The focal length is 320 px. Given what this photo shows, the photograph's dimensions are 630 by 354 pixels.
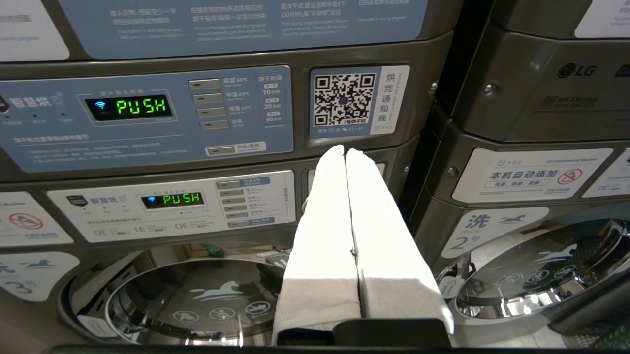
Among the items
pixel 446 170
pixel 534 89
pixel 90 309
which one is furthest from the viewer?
pixel 90 309

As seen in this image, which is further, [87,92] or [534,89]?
[534,89]

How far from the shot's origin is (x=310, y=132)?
36.1cm

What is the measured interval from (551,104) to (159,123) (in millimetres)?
432

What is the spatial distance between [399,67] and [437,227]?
338 mm

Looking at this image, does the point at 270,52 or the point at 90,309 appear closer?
the point at 270,52

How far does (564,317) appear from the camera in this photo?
3.764 ft

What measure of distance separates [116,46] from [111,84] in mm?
37

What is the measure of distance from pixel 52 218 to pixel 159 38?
11.65 inches

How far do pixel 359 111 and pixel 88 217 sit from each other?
360mm

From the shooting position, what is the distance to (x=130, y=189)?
378mm

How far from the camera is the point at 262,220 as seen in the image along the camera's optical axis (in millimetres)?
457

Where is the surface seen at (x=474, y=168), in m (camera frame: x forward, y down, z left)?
(0.458, -0.016, -0.226)

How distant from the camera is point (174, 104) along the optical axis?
0.998 feet

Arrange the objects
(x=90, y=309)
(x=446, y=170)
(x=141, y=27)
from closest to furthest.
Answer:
(x=141, y=27)
(x=446, y=170)
(x=90, y=309)

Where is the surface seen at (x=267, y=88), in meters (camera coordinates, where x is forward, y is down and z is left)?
(0.307, -0.087, 0.046)

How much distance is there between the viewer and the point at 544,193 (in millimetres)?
502

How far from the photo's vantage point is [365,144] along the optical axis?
0.39 m

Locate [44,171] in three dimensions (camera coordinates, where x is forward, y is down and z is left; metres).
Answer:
(0.343, -0.009, 0.289)

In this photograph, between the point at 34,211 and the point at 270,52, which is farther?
the point at 34,211

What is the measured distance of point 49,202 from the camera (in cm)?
37.9

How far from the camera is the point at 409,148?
1.396 ft

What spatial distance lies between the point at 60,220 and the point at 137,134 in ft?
0.62
